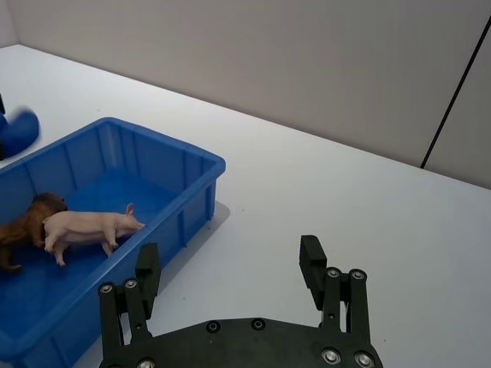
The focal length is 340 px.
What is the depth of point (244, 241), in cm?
35.5
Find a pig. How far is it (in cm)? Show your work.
Location: (68, 227)
Edges: (46, 243), (138, 221)
Size in pixels = √((138 - 46)² + (243 - 221)²) = 95 px
Physical size ≈ 8.5 cm
Distance = focal length · physical size / size in pixels = 340 · 8.5 / 95 = 30.4 cm
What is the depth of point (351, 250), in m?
0.350
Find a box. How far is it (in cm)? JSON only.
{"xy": [95, 175], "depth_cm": 42.0}
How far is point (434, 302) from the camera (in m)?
0.302
